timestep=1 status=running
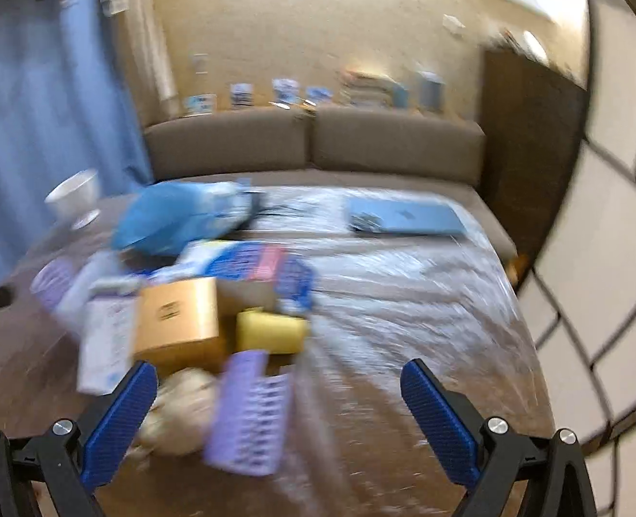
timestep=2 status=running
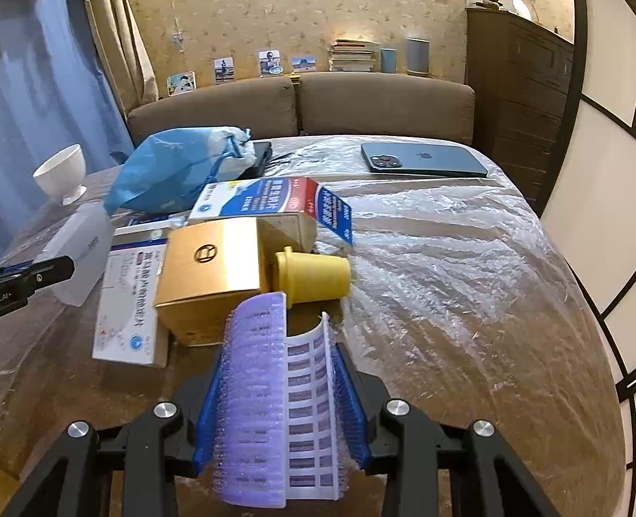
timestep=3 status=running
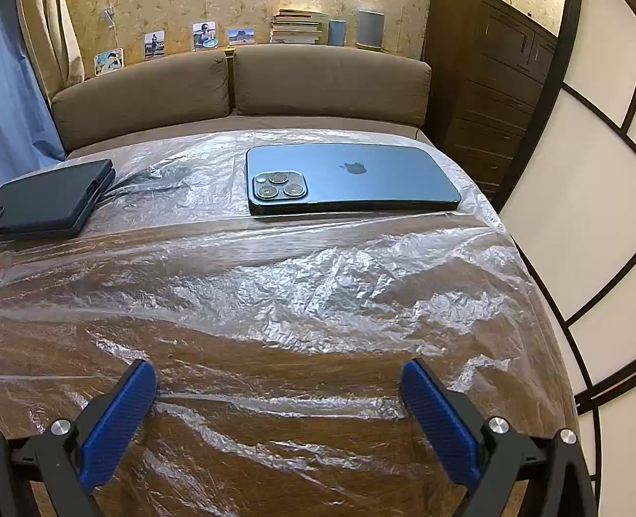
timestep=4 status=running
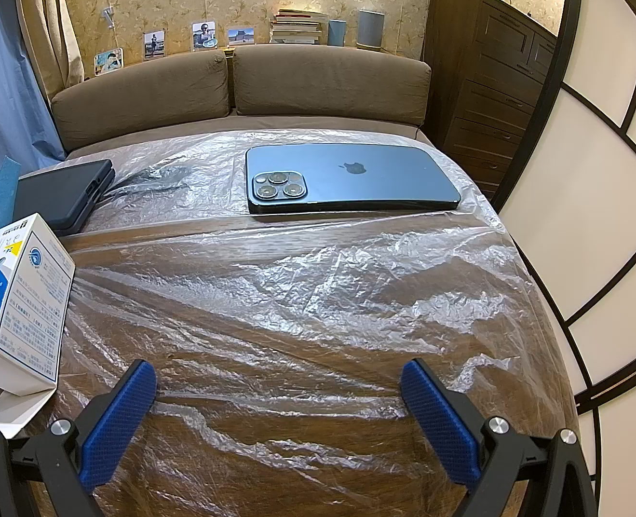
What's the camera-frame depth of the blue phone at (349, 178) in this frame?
Around 0.179 meters.

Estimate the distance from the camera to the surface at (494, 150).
The surface at (494, 150) sits about 1.319 meters away.

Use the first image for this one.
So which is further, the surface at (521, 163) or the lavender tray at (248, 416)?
It would be the surface at (521, 163).

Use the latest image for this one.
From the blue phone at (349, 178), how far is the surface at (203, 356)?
About 0.131 meters apart.

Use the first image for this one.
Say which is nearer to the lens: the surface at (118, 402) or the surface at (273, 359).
The surface at (118, 402) is closer to the camera.

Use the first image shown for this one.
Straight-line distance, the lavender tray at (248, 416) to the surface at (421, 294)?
Close to 0.175 meters.

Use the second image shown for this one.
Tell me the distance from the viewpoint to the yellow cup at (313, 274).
Roughly 0.160 meters from the viewpoint.

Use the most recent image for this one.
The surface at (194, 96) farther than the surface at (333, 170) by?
Just about 0.895 meters.

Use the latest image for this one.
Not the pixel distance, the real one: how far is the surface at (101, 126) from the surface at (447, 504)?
Close to 1.585 meters.

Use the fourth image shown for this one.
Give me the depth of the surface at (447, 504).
The camera is 0.074 meters from the surface at (447, 504).

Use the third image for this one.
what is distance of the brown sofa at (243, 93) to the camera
It's roughly 1.130 meters from the lens.

